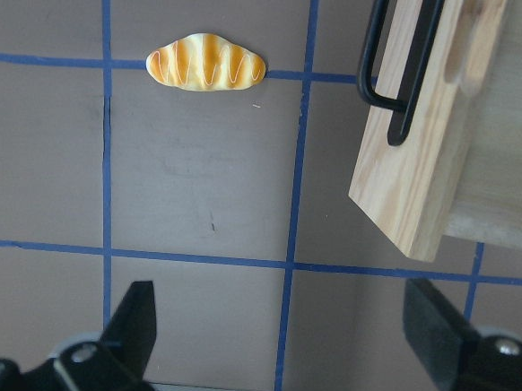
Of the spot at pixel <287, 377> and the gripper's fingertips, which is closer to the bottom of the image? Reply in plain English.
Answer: The spot at pixel <287, 377> is nearer the bottom of the image than the gripper's fingertips.
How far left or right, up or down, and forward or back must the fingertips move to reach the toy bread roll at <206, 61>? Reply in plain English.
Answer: In gripper coordinates, the offset from the fingertips to the toy bread roll at <206, 61> is 6.4 centimetres left, 10.8 centimetres up and 31.3 centimetres forward.
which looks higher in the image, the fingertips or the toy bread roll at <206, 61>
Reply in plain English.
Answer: The toy bread roll at <206, 61> is higher in the image.
